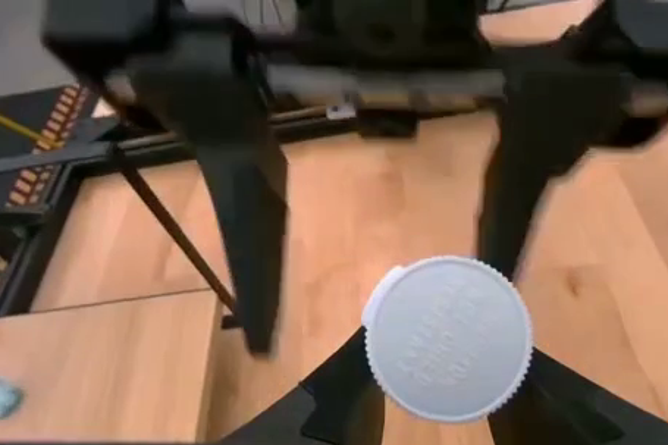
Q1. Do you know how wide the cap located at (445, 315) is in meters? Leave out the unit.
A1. 0.024

